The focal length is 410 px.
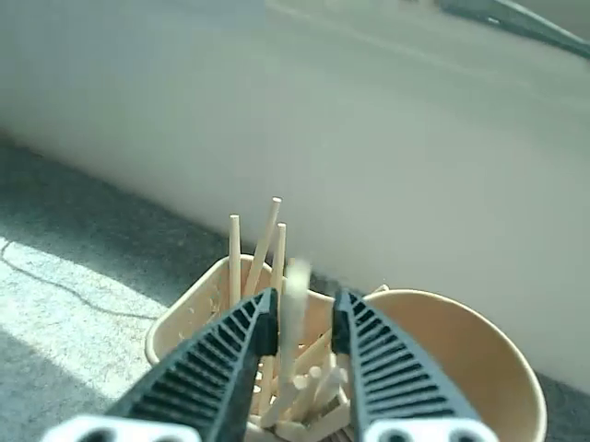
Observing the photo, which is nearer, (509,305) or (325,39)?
(325,39)

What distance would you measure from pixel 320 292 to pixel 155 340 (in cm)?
26.2

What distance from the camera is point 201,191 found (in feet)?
1.439

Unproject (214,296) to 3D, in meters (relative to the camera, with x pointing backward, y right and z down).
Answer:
(-0.211, -0.046, 0.038)

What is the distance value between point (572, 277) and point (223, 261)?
0.885 ft

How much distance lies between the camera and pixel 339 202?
37.3 centimetres

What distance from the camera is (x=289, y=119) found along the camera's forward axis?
0.345 m

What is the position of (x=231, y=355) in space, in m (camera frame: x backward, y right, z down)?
(-0.099, -0.017, 0.032)

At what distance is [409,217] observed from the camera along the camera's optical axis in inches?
13.83

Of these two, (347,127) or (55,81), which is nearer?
(347,127)

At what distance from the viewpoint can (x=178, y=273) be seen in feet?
1.320

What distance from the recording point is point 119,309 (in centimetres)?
35.8

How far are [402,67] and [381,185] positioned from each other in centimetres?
9.9

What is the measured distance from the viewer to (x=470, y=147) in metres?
0.293

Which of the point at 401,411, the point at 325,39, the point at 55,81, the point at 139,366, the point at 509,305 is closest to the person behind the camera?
the point at 401,411

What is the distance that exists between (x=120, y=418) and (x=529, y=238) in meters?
0.315

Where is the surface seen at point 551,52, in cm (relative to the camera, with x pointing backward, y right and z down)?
(-22.5, 13.3, -9.1)

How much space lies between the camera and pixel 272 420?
0.145 metres

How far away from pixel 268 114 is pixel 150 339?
232 mm

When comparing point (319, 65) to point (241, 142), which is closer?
point (319, 65)

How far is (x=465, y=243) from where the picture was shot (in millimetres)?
343

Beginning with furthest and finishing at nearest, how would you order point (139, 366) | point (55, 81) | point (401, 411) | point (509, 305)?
point (55, 81) > point (509, 305) > point (139, 366) > point (401, 411)

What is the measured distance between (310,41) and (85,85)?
0.838 feet
